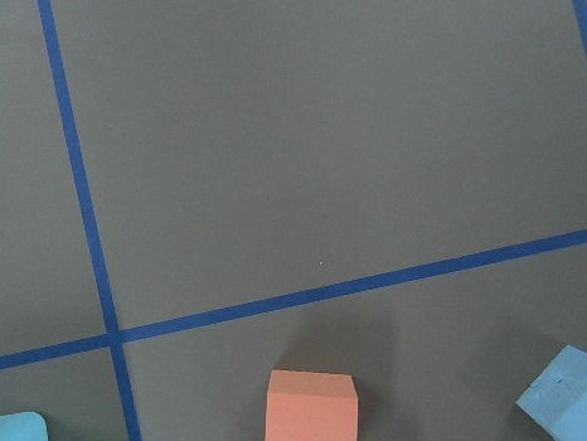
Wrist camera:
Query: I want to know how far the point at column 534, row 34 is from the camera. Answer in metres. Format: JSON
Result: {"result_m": 0.449}
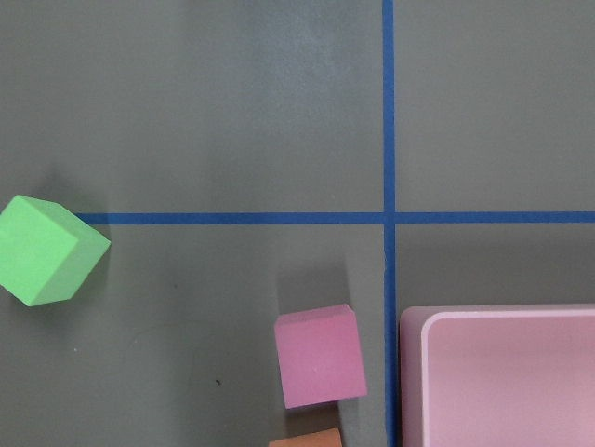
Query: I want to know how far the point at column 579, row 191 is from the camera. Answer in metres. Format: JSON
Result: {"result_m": 0.376}
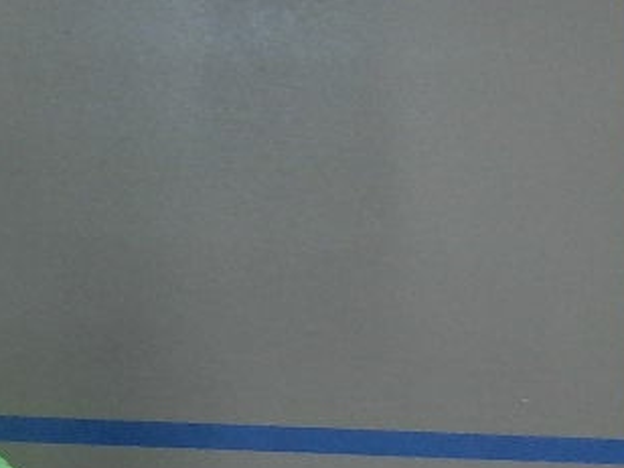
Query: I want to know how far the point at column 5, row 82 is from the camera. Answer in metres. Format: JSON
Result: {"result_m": 0.381}
